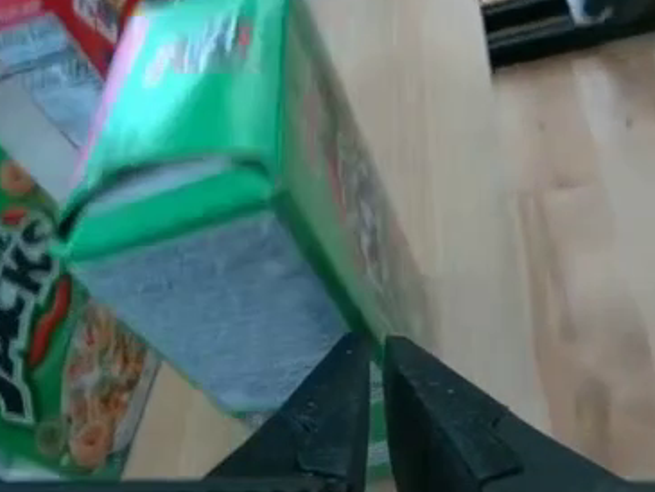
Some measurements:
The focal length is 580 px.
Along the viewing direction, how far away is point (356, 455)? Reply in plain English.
The camera is 2.6 inches from point (356, 455).
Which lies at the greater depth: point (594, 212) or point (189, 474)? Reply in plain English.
Point (594, 212), it's more distant.
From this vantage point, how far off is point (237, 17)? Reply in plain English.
Roughly 4.5 inches from the viewpoint.
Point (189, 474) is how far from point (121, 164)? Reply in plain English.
Roughly 5.3 inches in a straight line.
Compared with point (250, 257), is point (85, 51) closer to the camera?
Nope.
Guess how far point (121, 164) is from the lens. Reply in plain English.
The depth is 3.7 inches.
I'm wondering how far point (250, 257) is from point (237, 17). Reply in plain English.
It's about 2.0 inches.
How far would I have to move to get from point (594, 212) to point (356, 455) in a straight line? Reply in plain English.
Around 14.1 inches, point to point.
